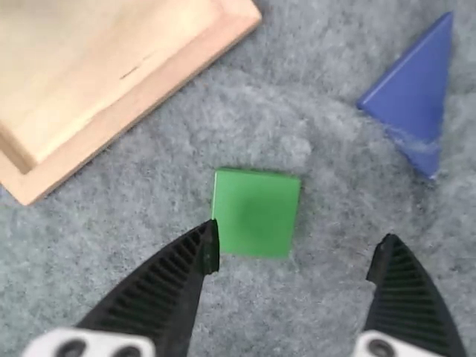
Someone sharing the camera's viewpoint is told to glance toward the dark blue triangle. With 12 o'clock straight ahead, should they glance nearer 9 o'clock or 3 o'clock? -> 3 o'clock
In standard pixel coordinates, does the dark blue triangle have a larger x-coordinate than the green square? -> yes
